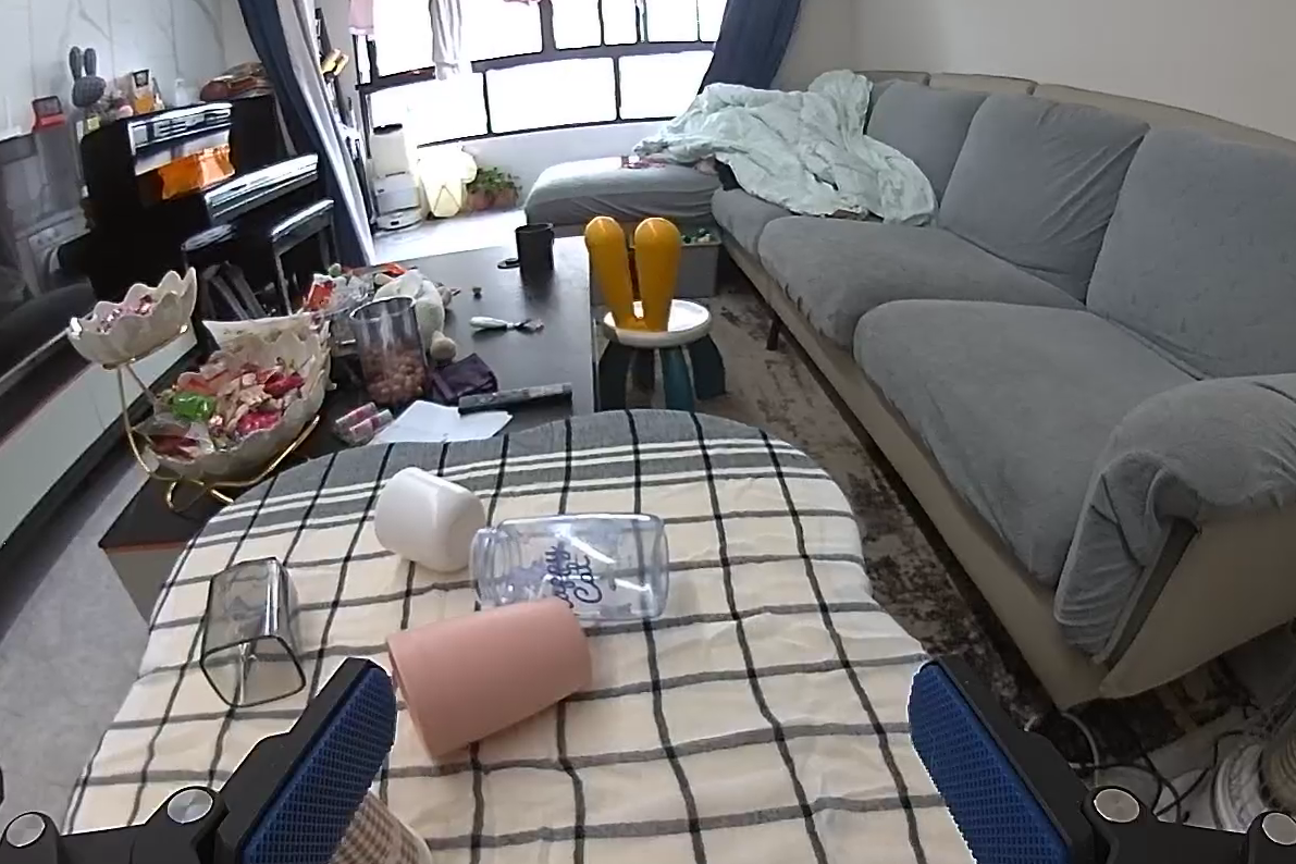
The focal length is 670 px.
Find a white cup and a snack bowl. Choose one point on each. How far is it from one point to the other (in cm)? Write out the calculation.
White cup: pixel (427, 518), depth ~ 46.4 cm
Snack bowl: pixel (149, 317), depth ~ 59.8 cm
Difference in the image plane ~ 47.0 cm
Depth difference = 59.8 - 46.4 = 13.4 cm
Total distance = sqrt(difference in the image plane**2 + depth difference**2) = sqrt(47.0**2 + 13.4**2) = 48.9 cm
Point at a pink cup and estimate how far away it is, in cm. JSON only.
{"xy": [476, 675], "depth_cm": 33.8}
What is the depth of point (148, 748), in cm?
33.9
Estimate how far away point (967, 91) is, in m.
1.792
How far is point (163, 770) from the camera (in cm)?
32.5
